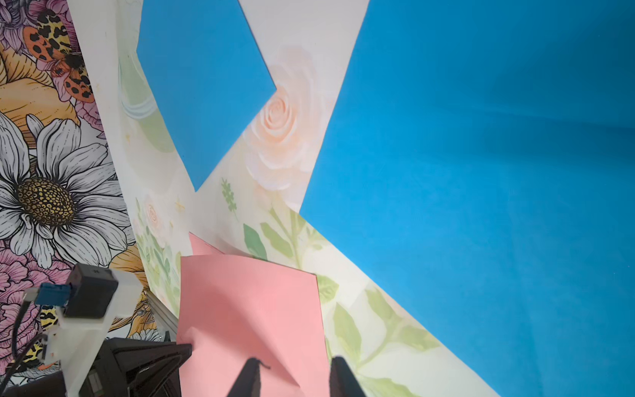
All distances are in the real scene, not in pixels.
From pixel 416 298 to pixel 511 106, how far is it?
0.11m

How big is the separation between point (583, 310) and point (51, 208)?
788 millimetres

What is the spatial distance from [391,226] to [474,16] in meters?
0.10

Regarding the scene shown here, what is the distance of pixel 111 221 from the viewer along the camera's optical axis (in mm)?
585

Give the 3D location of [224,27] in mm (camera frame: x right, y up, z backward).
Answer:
(-77, 130, -215)

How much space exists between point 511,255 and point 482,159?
46 millimetres

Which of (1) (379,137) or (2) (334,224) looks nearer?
(1) (379,137)

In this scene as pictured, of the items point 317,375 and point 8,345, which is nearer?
point 317,375

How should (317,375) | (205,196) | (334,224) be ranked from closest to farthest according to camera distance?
1. (334,224)
2. (317,375)
3. (205,196)

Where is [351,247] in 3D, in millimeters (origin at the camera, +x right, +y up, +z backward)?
(24, -34, -190)

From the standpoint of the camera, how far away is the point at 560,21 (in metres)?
0.11

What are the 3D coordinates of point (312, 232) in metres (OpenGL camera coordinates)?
(-0.005, -0.027, -0.211)

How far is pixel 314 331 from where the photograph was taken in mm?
241

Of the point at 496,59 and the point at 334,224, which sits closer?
the point at 496,59

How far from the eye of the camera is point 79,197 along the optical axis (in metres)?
0.54

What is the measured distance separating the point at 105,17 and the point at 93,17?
5.6 cm

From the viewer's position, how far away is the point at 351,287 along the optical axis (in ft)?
0.65

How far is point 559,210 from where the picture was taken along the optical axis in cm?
11.8

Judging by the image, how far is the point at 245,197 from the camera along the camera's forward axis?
258mm

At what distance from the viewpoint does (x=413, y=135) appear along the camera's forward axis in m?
0.15

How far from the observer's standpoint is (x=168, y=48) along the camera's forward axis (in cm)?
27.7

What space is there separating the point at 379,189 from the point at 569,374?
12.3 cm

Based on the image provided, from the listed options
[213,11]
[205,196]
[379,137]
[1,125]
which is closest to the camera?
[379,137]
